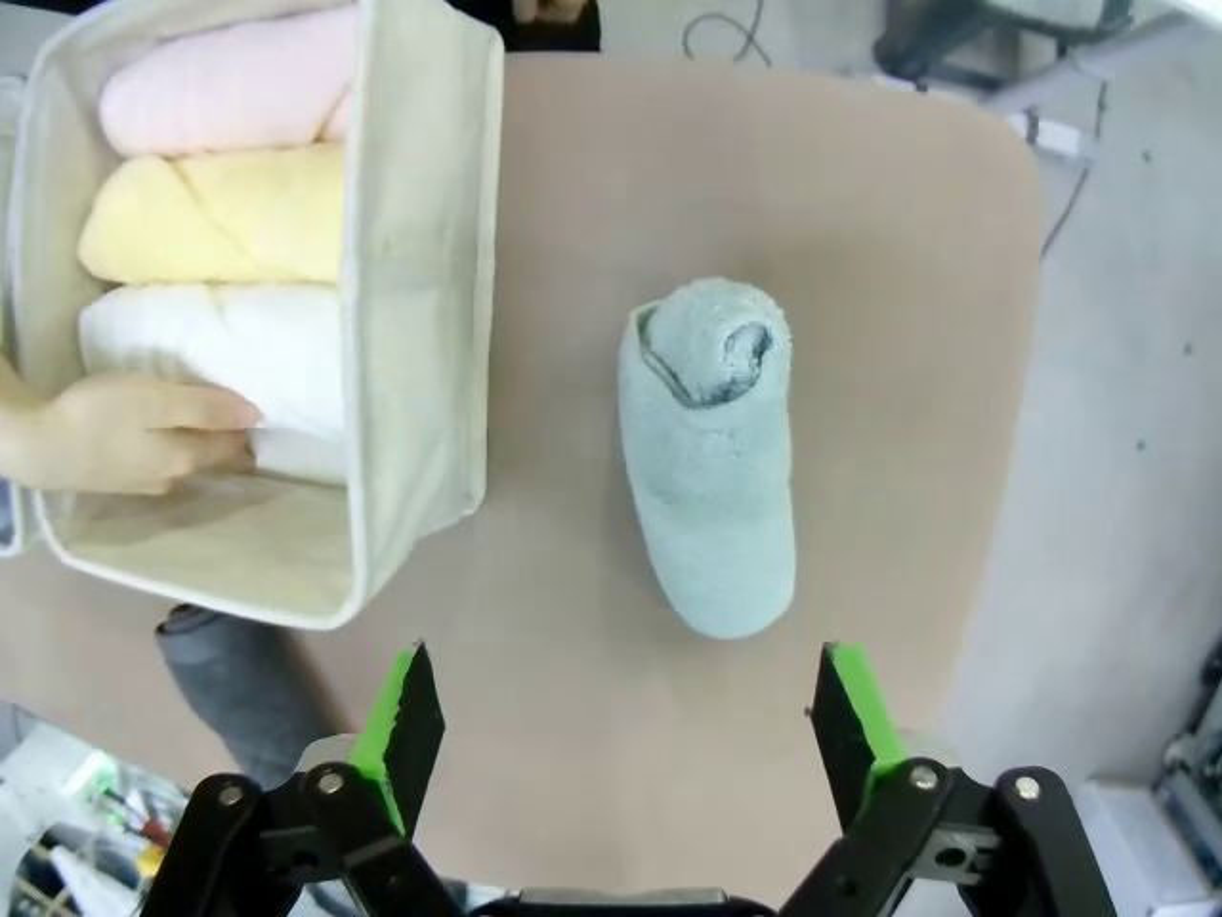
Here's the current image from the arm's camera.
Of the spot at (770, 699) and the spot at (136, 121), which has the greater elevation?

The spot at (136, 121).

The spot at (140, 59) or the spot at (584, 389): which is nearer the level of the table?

The spot at (584, 389).

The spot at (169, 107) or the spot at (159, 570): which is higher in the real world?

The spot at (159, 570).

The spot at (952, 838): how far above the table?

11.5 in.

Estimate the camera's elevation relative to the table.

14.3 in.

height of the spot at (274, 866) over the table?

12.0 in.

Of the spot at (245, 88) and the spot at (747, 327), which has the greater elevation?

The spot at (747, 327).

